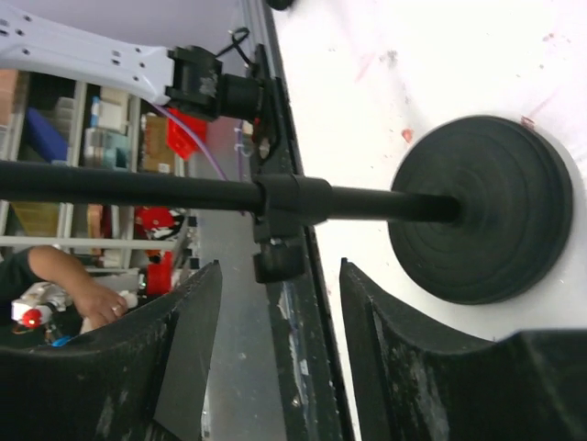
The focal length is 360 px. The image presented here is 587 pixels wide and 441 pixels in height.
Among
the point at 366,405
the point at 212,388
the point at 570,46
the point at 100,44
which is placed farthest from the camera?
the point at 212,388

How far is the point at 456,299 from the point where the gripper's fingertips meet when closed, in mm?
125

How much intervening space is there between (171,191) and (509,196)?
170 millimetres

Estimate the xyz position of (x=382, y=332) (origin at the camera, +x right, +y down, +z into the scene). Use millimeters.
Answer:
(19, 24, 78)

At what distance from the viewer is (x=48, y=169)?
0.345 ft

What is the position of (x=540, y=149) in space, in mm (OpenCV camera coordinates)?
(125, -37, 182)

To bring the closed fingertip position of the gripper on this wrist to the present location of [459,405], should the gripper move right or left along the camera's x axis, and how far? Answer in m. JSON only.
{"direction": "right", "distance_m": 0.027}

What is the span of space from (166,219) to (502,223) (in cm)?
224.4

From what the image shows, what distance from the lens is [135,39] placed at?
2.442 feet

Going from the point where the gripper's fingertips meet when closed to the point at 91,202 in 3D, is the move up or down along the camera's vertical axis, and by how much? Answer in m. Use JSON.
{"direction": "up", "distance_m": 0.026}

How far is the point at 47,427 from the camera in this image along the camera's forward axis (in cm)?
4.9

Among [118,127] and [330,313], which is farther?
[118,127]

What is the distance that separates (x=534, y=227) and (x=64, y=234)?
7.983 feet

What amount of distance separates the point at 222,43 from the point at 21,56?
1.570ft

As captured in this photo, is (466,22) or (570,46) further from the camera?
(466,22)

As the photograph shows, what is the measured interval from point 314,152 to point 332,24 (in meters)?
0.140

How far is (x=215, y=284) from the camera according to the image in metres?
0.133

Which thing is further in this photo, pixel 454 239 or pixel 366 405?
pixel 454 239

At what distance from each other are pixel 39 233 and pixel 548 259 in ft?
8.233

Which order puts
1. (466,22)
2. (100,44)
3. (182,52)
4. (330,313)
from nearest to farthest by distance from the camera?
1. (466,22)
2. (330,313)
3. (100,44)
4. (182,52)

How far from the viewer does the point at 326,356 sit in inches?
14.71

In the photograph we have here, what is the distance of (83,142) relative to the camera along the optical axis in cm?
218.5

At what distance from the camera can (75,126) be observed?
7.110ft

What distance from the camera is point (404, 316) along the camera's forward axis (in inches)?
3.44

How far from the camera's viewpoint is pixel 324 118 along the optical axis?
15.66 inches

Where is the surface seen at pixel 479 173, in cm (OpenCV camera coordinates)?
(10.5, -2.8, 20.5)

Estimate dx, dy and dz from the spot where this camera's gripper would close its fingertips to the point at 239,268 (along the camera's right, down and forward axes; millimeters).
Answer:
(-91, 60, 472)
